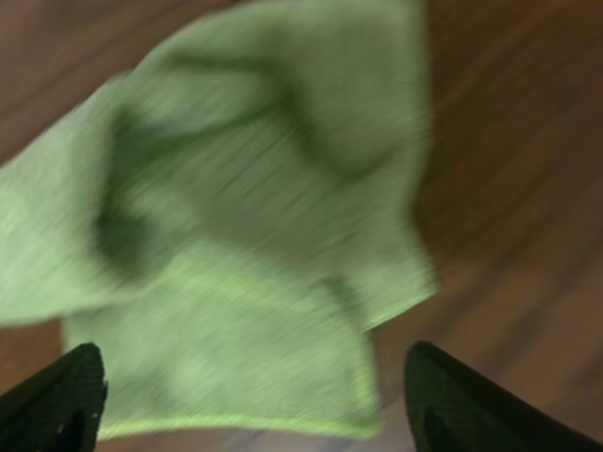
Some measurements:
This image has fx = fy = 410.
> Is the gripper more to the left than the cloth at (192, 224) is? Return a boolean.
False
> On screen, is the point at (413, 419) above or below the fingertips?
Below
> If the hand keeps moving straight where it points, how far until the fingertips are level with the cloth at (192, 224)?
7.9 cm
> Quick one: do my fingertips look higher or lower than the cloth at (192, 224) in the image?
Lower
